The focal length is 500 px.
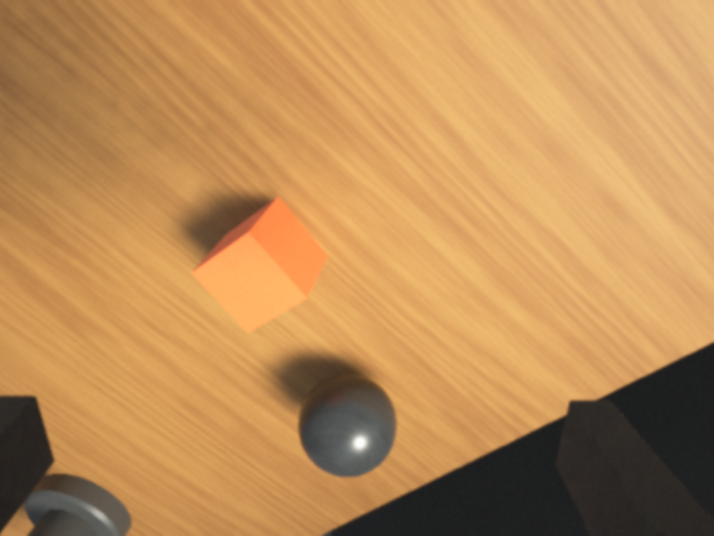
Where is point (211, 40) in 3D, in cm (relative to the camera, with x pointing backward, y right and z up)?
(-22.0, -6.4, 10.0)

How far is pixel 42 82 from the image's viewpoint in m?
0.25

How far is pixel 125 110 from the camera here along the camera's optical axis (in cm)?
24.5

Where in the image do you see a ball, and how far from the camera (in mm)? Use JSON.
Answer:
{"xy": [347, 425], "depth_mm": 259}

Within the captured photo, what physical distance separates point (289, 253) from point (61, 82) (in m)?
0.14

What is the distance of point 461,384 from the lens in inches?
11.52

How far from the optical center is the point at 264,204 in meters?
0.26

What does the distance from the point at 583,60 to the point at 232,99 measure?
0.15 metres

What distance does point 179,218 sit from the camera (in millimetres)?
271

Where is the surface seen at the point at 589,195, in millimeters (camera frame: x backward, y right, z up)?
(-223, 103, 32)

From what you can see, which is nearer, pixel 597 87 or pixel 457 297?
pixel 597 87

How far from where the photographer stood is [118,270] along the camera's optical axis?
299mm

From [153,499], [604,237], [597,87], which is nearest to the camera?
[597,87]

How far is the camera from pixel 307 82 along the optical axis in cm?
22.1

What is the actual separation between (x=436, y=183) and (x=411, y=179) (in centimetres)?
1.2

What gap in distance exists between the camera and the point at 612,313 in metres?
0.25

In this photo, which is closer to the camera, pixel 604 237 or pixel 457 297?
pixel 604 237

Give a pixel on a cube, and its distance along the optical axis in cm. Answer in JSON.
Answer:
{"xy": [262, 265], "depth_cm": 22.7}

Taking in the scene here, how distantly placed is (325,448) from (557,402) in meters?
0.13
